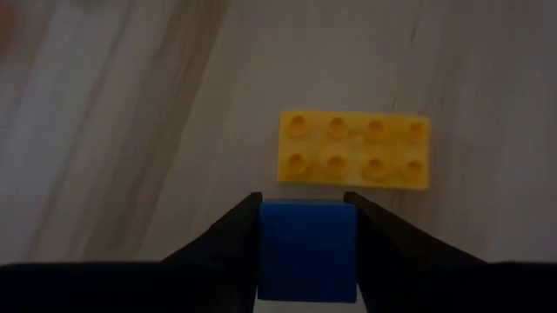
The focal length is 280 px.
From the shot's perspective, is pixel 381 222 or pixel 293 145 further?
pixel 293 145

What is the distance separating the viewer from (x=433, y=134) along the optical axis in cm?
13.9

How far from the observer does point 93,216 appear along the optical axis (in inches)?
5.47

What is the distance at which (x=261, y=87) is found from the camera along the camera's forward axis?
144mm

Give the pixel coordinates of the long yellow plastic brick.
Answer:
(353, 149)

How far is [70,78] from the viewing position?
147 millimetres

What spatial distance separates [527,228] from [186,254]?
0.157 m

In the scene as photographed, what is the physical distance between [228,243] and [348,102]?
0.331 feet

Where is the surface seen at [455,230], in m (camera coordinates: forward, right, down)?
(0.134, 0.084, 0.034)

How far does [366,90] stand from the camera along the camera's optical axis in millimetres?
143

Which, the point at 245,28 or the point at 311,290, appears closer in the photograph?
the point at 311,290

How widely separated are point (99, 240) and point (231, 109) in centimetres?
9.1

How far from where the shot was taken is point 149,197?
13.9 cm

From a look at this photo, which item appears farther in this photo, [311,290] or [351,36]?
[351,36]

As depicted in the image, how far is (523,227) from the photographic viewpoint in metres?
0.133

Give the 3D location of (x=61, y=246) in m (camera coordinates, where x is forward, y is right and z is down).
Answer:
(0.138, -0.108, 0.043)

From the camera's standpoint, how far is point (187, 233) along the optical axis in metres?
0.137

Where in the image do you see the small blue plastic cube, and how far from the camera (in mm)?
(306, 252), 84 mm

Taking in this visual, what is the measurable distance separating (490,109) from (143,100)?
0.579ft
